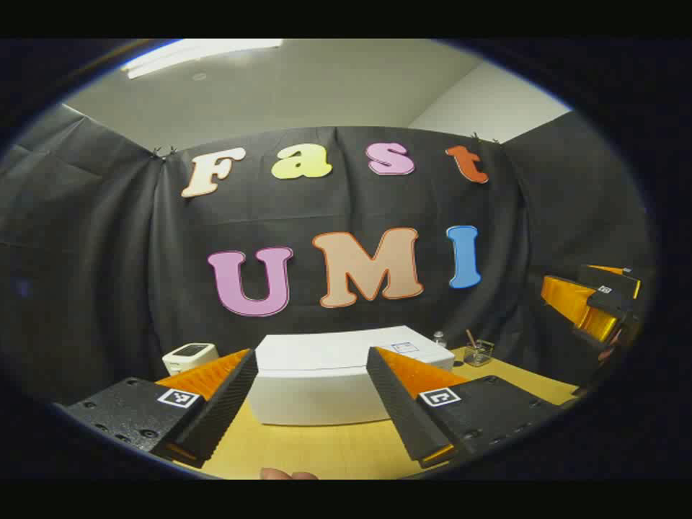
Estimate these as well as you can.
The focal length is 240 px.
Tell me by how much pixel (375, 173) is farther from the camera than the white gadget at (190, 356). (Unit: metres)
0.239
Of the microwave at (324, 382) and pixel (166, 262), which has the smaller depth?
microwave at (324, 382)
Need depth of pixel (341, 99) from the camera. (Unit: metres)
1.471
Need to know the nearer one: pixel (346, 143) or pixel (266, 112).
pixel (346, 143)
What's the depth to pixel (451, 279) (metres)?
0.767
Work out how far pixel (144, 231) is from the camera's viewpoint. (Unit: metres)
0.633
